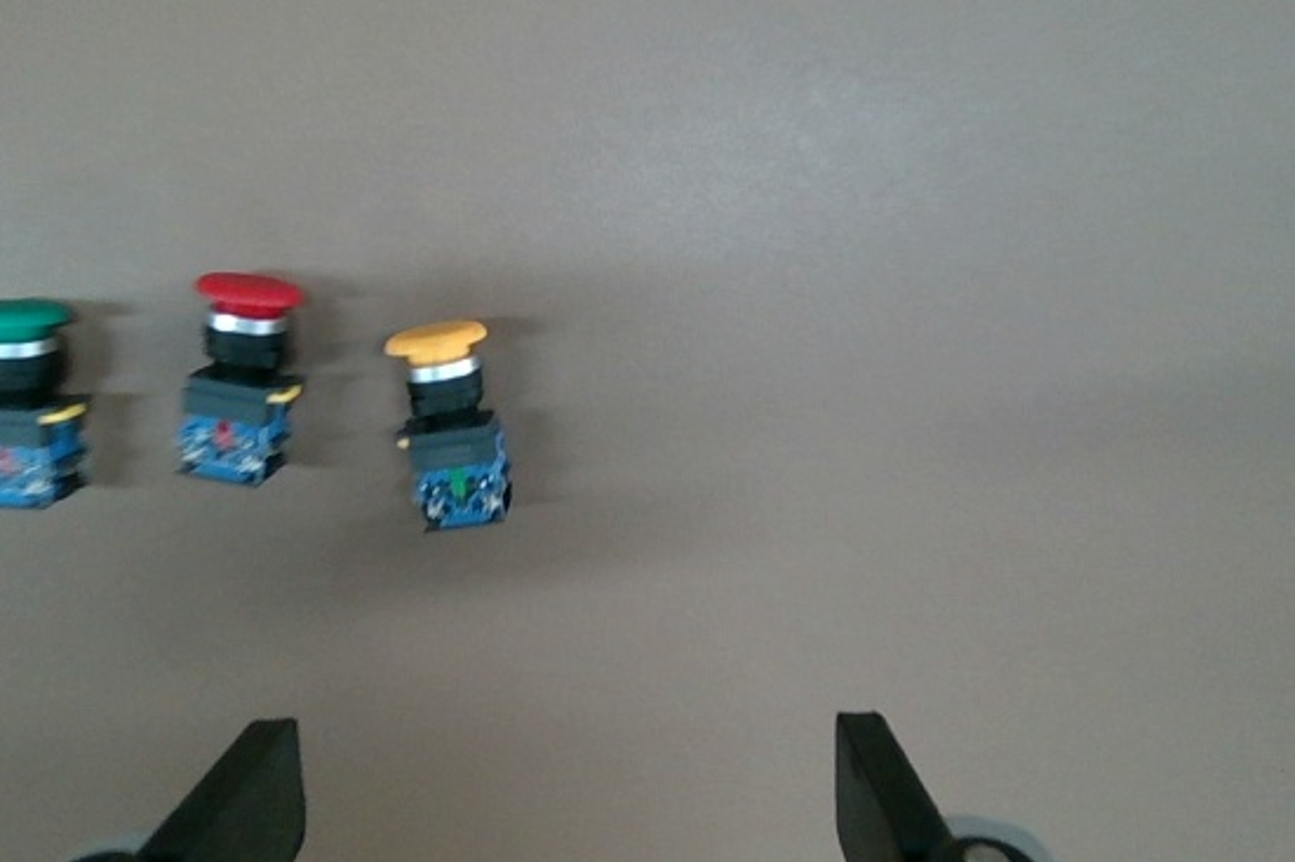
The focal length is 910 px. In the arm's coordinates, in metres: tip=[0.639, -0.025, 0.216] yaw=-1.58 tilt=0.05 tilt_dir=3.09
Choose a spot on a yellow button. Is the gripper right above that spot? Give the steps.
Yellow button: pixel (447, 428)
Going straight down, the gripper lands at: (598, 458)
Offset right in the picture ~ -0.056 m
Offset up in the picture ~ 0.019 m
Picture right, in the arm's axes = (cos(yaw), sin(yaw)) = (cos(-1.58), sin(-1.58)) = (-0.009, -1.000)
Picture up, in the arm's axes = (-sin(yaw), cos(yaw)) = (1.000, -0.009)
Move = offset right * picture right + offset up * picture up = -0.056 * (-0.009, -1.000) + 0.019 * (1.000, -0.009) = (0.020, 0.056) m
Goal = tip + move = (0.639, -0.025) + (0.020, 0.056) = (0.659, 0.031) m
Length of the move = sqrt(0.020**2 + 0.056**2) = 0.059 m
Lined up (within 0.02 m)? 0.059 >= 0.02, so no
